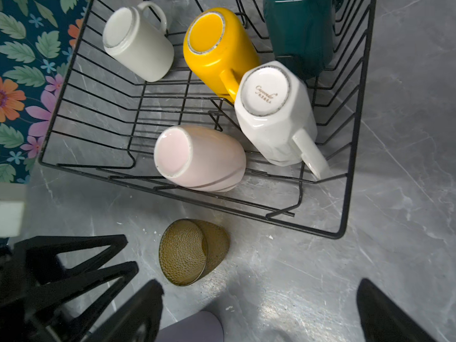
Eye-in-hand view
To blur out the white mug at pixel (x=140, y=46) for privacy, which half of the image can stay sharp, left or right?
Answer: Right.
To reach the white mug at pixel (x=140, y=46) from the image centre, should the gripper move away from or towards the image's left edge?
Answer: Towards.
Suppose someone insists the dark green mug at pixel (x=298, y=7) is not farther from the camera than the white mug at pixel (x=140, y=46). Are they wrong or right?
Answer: Right.
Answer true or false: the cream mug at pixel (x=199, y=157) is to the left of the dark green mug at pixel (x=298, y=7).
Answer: True.
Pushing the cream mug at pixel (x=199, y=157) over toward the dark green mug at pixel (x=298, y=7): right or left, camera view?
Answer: Right.
